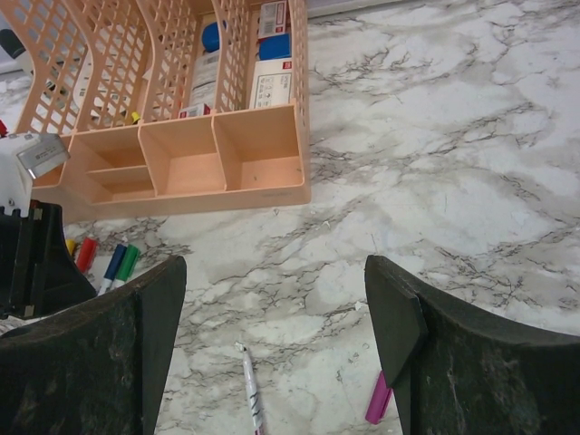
If a detector's box slid from the green cap near (130,260) onto the magenta cap near (381,394) by mistake, did it slide right or left?
A. right B. left
Answer: A. right
In a coordinate system for this image where y increases upward, would the magenta cap near (381,394) get a higher y value than the green cap near (130,260)?
A. no B. yes
Answer: A. no
Working rightmost-first in the camera view, which should be grasped before the other, the magenta cap near (381,394) or the red cap near (87,251)?
A. the magenta cap B. the red cap
Answer: A. the magenta cap
If the green cap near (130,260) swapped spots with whatever lies at the centre of the frame, would the centre item head left or right?
A. left B. right
Answer: A. left
